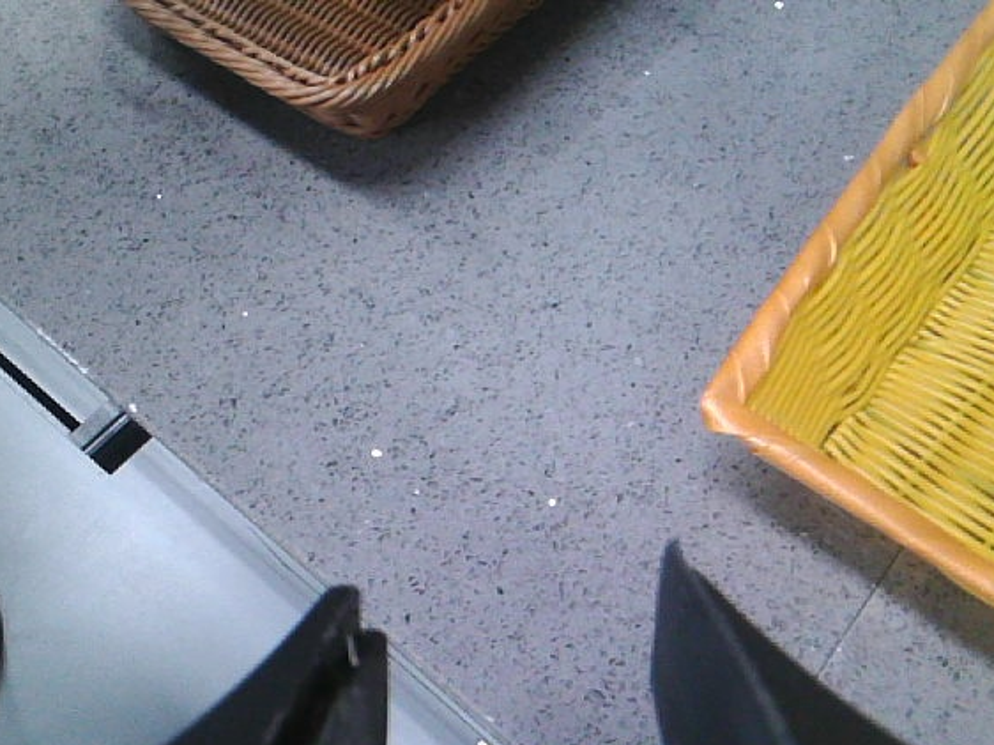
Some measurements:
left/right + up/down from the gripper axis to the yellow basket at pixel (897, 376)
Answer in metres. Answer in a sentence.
The alignment correction needed for the yellow basket at pixel (897, 376) in the tool frame is 0.149 m right and 0.037 m down.
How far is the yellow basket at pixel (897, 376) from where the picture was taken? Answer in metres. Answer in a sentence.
Relative to the camera, the yellow basket at pixel (897, 376) sits at a depth of 0.336 m.
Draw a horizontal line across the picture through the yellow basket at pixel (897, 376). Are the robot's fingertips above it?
No.
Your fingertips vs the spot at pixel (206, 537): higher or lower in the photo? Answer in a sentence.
In the photo, the fingertips appear lower than the spot at pixel (206, 537).
